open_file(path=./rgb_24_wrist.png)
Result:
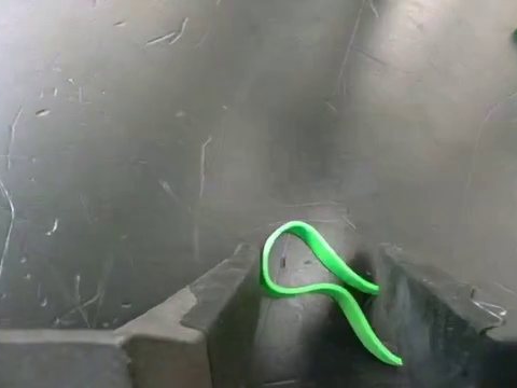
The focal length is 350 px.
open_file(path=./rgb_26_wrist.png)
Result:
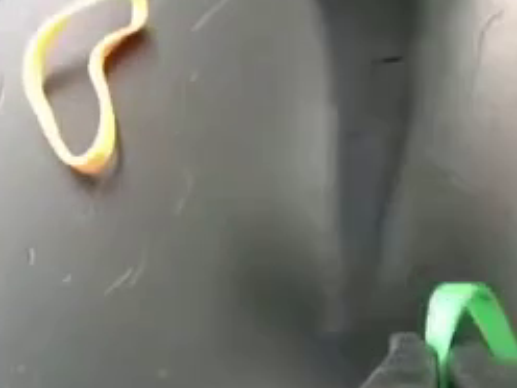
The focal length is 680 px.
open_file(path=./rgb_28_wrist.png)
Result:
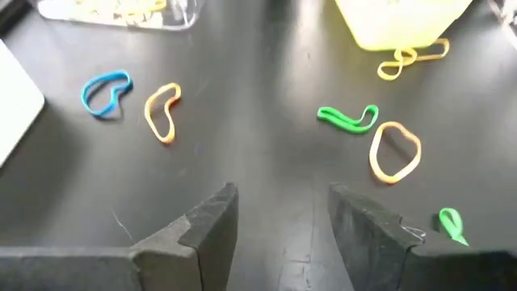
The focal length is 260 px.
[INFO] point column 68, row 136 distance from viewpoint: 267 millimetres
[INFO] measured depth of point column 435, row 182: 254 millimetres
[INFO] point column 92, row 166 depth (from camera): 251 millimetres
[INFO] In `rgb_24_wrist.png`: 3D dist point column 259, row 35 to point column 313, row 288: 92 millimetres
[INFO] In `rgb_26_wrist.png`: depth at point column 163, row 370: 185 millimetres
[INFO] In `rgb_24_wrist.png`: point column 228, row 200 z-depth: 110 millimetres
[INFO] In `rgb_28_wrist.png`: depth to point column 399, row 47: 350 millimetres
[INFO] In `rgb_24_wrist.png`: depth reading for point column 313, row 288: 104 millimetres
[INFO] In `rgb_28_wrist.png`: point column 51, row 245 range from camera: 213 millimetres
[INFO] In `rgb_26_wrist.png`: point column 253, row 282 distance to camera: 197 millimetres
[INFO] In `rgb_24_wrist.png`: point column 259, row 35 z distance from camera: 129 millimetres
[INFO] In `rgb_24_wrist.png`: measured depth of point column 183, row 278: 102 millimetres
